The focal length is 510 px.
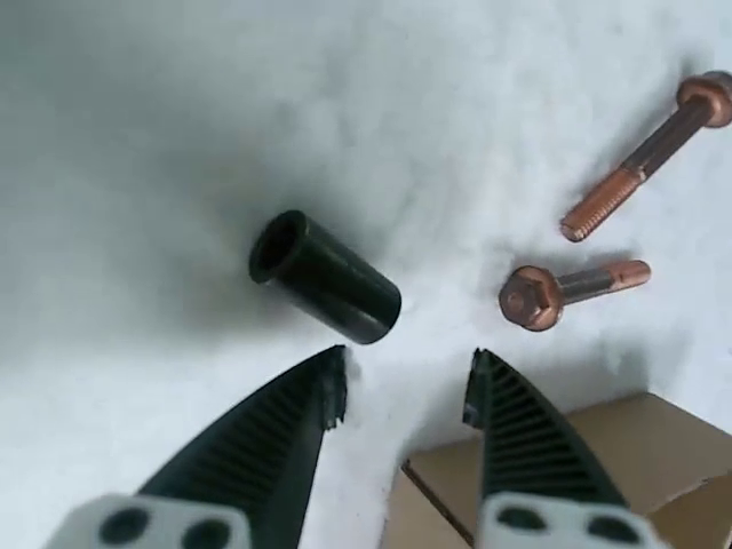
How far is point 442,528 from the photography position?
0.486 ft

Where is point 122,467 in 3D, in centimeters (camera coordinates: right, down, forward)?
(-5.5, 4.2, 11.2)

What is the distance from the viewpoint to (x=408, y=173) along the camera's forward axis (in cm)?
12.6

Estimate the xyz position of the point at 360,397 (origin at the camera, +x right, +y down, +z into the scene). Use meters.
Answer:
(-0.005, 0.034, 0.145)

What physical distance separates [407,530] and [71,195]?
0.13m

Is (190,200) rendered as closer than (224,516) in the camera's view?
No

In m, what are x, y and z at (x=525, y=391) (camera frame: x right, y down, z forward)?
(0.031, 0.025, 0.109)

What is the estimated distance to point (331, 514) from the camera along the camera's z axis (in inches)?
6.15

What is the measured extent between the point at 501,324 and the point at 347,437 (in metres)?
0.06

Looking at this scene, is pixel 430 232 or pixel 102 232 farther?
pixel 430 232

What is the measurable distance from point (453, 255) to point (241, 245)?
6.1cm

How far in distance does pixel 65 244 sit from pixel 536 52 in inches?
4.66

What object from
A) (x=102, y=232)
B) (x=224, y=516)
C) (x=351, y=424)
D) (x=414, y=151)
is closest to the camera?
(x=224, y=516)

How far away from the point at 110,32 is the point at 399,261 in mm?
79

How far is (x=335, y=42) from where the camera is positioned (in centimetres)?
10.5

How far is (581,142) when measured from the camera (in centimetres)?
15.8

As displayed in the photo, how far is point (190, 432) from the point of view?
0.12m

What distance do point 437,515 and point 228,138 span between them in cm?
11.7

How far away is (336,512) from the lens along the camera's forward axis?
0.516 feet

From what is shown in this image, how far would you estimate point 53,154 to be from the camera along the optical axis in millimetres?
85

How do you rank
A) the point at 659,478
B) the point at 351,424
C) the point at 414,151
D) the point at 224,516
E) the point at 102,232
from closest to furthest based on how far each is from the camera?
the point at 224,516 < the point at 102,232 < the point at 414,151 < the point at 351,424 < the point at 659,478

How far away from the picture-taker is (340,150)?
0.373 feet
